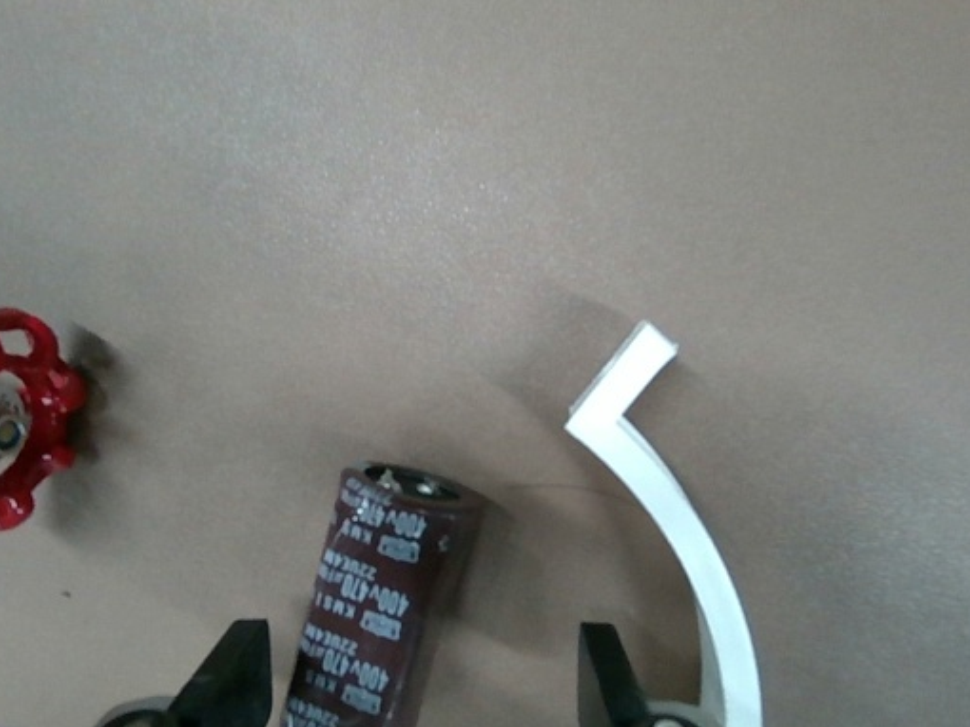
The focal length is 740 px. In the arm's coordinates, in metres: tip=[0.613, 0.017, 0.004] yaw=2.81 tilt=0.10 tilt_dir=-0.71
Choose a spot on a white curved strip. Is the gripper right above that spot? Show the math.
White curved strip: at (679, 524)
Going straight down, the gripper lands at: (422, 678)
Error right in the picture ≈ 0.055 m
Error up in the picture ≈ 0.038 m
Picture right, in the arm's axes = (cos(yaw), sin(yaw)) = (cos(2.81), sin(2.81)) = (-0.946, 0.326)
Picture up, in the arm's axes = (-sin(yaw), cos(yaw)) = (-0.326, -0.946)
Move = error right × picture right + error up × picture up = 0.055 × (-0.946, 0.326) + 0.038 × (-0.326, -0.946) = (-0.064, -0.018) m
Goal = tip + move = (0.613, 0.017) + (-0.064, -0.018) = (0.549, -0.001) m
Distance to move = √((-0.064)² + (-0.018)²) = 0.066 m
Lined up (within 0.02 m)? 0.066 ≥ 0.02, so no
